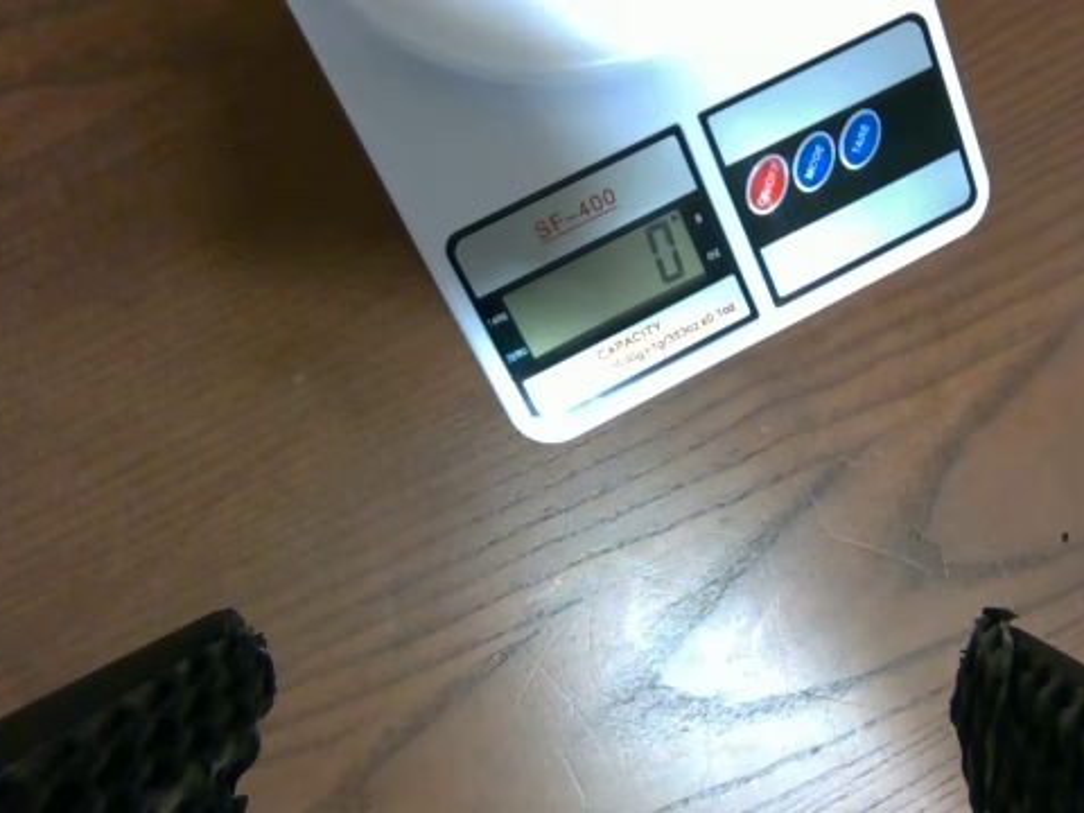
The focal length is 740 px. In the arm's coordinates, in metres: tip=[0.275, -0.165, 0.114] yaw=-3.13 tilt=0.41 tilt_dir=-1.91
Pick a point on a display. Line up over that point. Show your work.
Display: pixel (644, 263)
Going straight down, the gripper lands at: (557, 493)
Gap right in the image ~ 0.021 m
Gap up in the image ~ 0.065 m
Image right, in the arm's axes = (cos(yaw), sin(yaw)) = (cos(-3.13), sin(-3.13)) = (-1.000, -0.012)
Image up, in the arm's axes = (-sin(yaw), cos(yaw)) = (0.012, -1.000)
Move = gap right * image right + gap up * image up = 0.021 * (-1.000, -0.012) + 0.065 * (0.012, -1.000) = (-0.020, -0.065) m
Goal = tip + move = (0.275, -0.165) + (-0.020, -0.065) = (0.255, -0.230) m
Length of the move = sqrt((-0.020)**2 + (-0.065)**2) = 0.068 m
Lined up to begin with (within 0.02 m)? 0.068 >= 0.02, so no
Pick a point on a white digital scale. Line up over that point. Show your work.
White digital scale: pixel (669, 165)
Going straight down, the gripper lands at: (557, 493)
Gap right in the image ~ 0.026 m
Gap up in the image ~ 0.090 m
Image right, in the arm's axes = (cos(yaw), sin(yaw)) = (cos(-3.13), sin(-3.13)) = (-1.000, -0.012)
Image up, in the arm's axes = (-sin(yaw), cos(yaw)) = (0.012, -1.000)
Move = gap right * image right + gap up * image up = 0.026 * (-1.000, -0.012) + 0.090 * (0.012, -1.000) = (-0.025, -0.090) m
Goal = tip + move = (0.275, -0.165) + (-0.025, -0.090) = (0.250, -0.255) m
Length of the move = sqrt((-0.025)**2 + (-0.090)**2) = 0.093 m
Lined up to begin with (within 0.02 m)? 0.093 >= 0.02, so no
